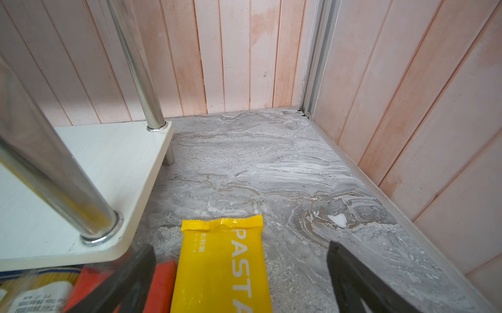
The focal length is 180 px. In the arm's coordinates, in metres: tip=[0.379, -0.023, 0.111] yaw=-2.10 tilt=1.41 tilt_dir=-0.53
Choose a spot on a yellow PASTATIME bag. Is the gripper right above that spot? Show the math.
Yellow PASTATIME bag: at (222, 283)
Where the gripper would land: (240, 304)
Gap right in the image ≈ -0.016 m
Gap up in the image ≈ 0.014 m
Image right, in the arm's axes = (cos(yaw), sin(yaw)) = (cos(-2.10), sin(-2.10)) = (-0.505, -0.863)
Image up, in the arm's axes = (-sin(yaw), cos(yaw)) = (0.863, -0.505)
Move = gap right · image right + gap up · image up = -0.016 · (-0.505, -0.863) + 0.014 · (0.863, -0.505) = (0.020, 0.007) m
Target = tip + move = (0.379, -0.023) + (0.020, 0.007) = (0.399, -0.016) m
Distance to move = √(0.020² + 0.007²) = 0.021 m
Lined up (within 0.02 m)? 0.021 ≥ 0.02, so no
